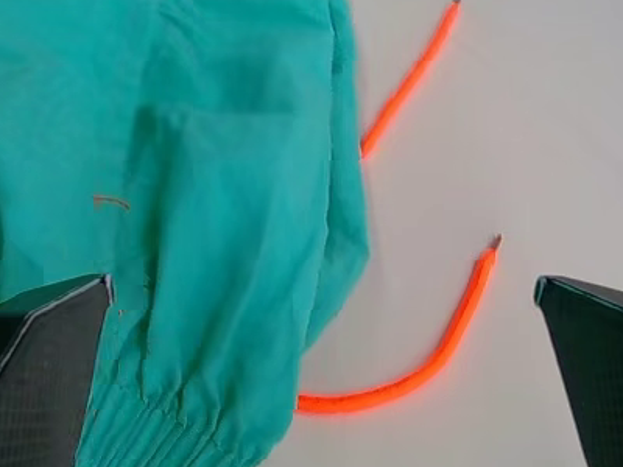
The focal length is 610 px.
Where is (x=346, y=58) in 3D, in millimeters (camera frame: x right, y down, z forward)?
(14, -71, 247)

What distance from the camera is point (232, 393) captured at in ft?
0.471

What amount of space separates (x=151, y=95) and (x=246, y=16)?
0.063 m

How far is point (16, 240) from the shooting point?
13.4 centimetres

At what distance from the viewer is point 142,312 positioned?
0.478 feet

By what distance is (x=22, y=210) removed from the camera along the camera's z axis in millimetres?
137

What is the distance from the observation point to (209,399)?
14.1 cm

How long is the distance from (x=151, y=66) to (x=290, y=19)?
0.067 m

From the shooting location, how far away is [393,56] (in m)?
0.270

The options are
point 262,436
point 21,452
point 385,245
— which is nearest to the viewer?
point 21,452

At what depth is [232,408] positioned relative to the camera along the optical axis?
0.466 feet

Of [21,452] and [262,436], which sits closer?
[21,452]

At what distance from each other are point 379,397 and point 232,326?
0.057m

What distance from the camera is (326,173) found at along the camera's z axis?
19.3 centimetres

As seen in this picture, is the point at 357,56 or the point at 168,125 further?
the point at 357,56

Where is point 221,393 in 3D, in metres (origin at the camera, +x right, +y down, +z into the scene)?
(-0.021, 0.038, 0.143)

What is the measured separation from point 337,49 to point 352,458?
0.158m

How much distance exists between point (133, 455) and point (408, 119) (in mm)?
172

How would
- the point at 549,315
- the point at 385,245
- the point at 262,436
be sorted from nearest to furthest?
the point at 549,315, the point at 262,436, the point at 385,245

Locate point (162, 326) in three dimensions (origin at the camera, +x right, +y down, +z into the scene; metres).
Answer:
(-0.035, 0.022, 0.144)

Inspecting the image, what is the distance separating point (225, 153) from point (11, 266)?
0.066 meters

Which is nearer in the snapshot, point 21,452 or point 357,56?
point 21,452

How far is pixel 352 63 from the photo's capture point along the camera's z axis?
0.821 feet
